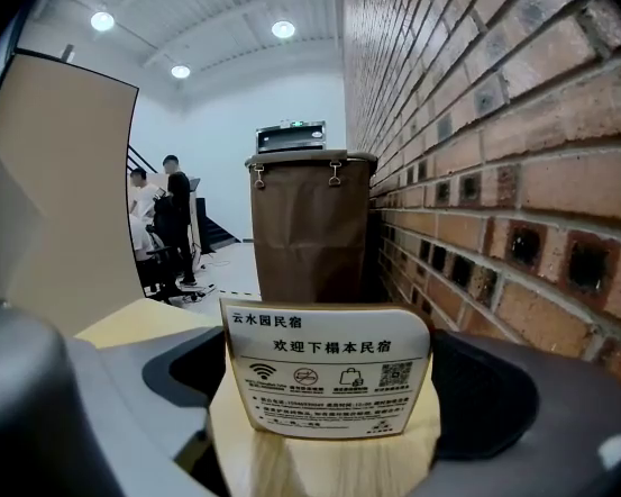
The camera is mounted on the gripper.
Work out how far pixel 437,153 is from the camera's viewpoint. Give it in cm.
~24.7 cm
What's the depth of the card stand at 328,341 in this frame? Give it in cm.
~8.1 cm
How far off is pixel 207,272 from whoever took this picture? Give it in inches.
~94.9 in
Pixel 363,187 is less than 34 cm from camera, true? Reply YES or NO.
NO
